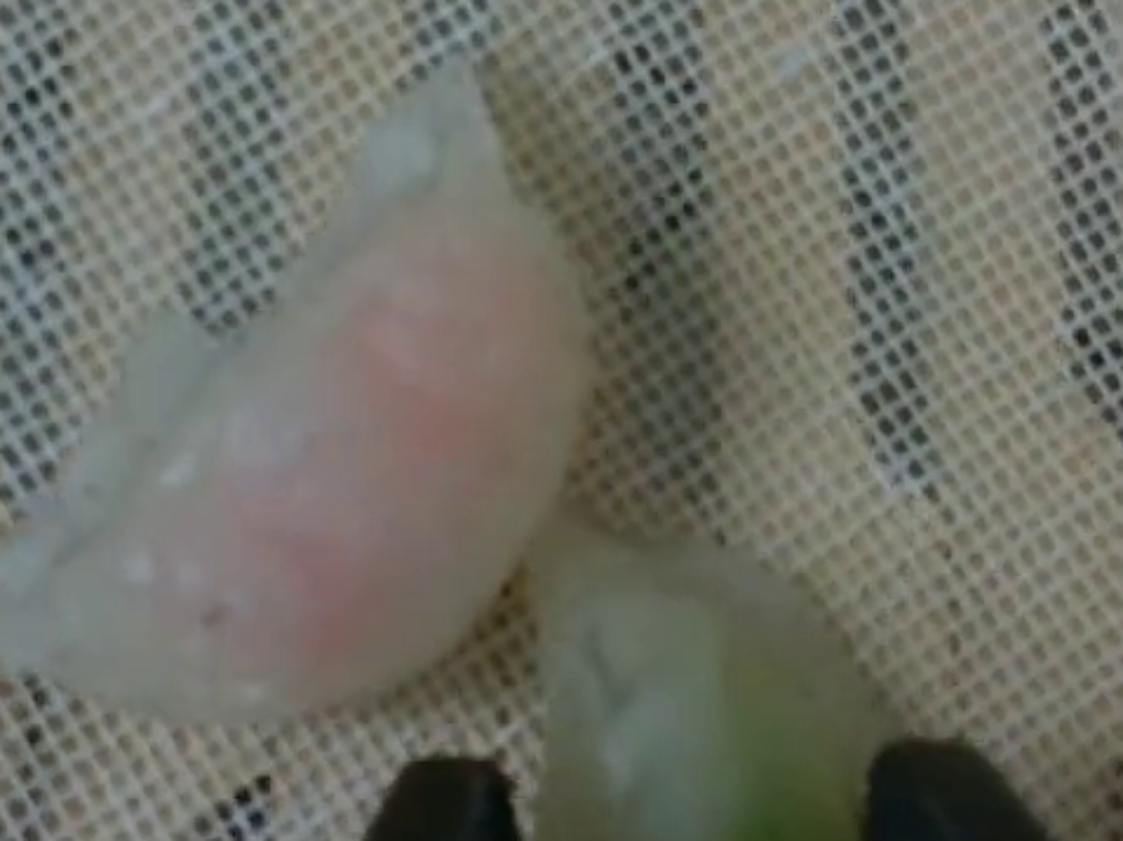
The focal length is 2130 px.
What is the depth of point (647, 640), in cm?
12.5
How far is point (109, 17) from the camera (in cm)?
14.0
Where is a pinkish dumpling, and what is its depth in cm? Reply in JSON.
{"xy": [273, 543], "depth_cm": 12.6}
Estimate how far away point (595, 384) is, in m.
0.135
